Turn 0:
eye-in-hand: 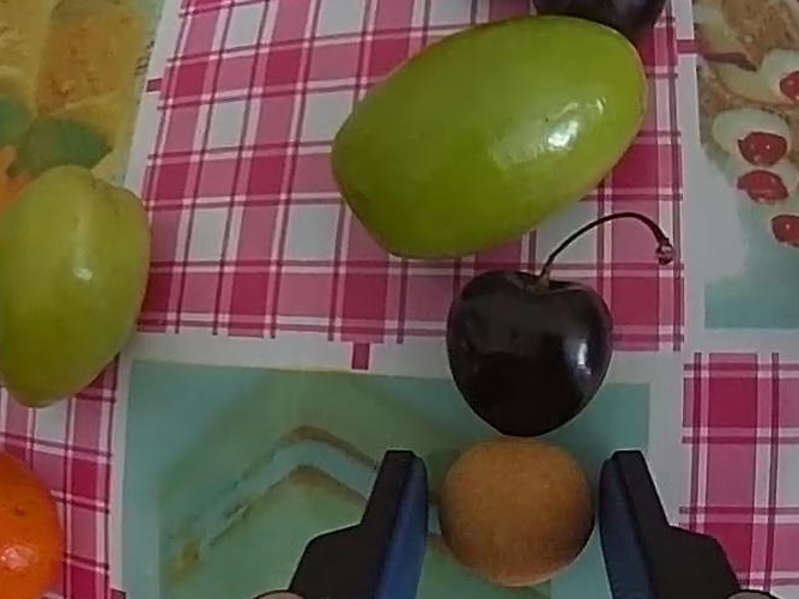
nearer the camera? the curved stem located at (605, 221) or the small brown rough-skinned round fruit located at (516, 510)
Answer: The small brown rough-skinned round fruit is in front.
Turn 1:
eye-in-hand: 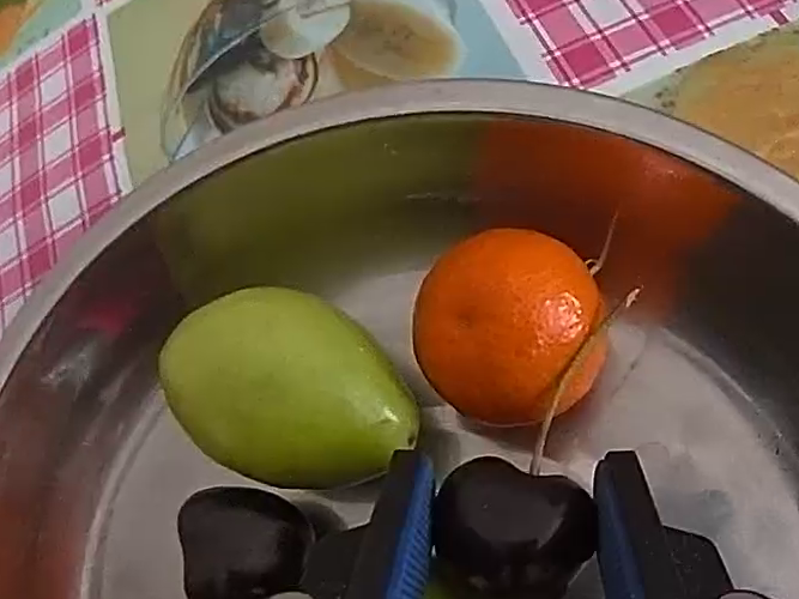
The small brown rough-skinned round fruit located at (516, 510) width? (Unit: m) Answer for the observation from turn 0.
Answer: My estimate is 0.025 metres.
